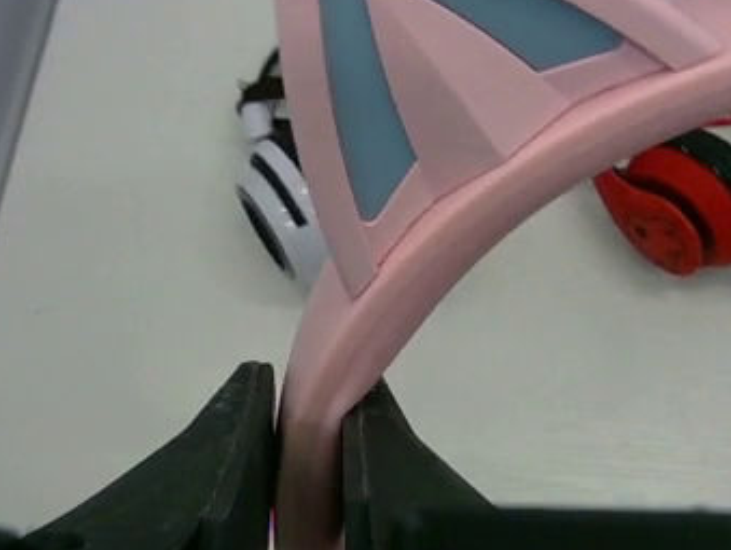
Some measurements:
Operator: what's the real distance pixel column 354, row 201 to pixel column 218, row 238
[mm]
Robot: 473 millimetres
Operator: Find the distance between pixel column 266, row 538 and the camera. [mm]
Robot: 120 millimetres
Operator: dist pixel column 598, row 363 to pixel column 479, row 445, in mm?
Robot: 89 millimetres
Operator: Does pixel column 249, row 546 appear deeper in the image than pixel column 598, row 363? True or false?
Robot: false
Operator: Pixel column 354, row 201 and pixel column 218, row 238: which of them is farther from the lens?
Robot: pixel column 218, row 238
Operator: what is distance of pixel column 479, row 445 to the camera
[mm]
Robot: 511 millimetres
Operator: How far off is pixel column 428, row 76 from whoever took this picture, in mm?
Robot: 101 millimetres
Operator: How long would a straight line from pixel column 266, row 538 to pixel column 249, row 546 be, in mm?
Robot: 21 millimetres
